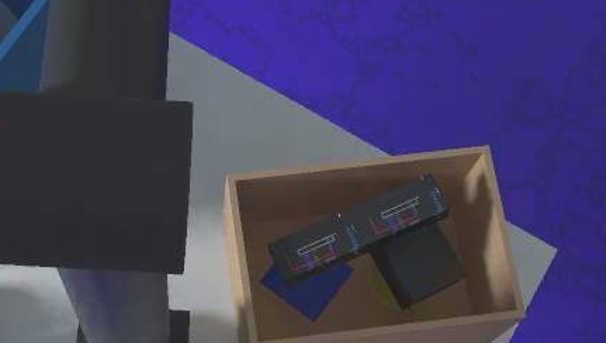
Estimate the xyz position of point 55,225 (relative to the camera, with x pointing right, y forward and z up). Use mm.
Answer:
(-142, 607, -31)

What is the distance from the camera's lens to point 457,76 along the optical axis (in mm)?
2371

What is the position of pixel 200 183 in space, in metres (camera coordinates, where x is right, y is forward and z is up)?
(-0.131, 1.369, -0.015)

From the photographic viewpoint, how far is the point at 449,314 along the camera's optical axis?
1339 millimetres

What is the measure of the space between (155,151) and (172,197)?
0.093 ft

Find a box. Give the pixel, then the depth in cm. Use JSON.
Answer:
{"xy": [418, 266], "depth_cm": 123.2}

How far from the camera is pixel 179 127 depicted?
622 mm

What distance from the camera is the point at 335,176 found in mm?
1234

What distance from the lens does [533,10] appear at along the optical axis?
244.7 cm

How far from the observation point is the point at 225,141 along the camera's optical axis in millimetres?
1392

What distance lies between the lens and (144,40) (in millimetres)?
683

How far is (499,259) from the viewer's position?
1.216 meters
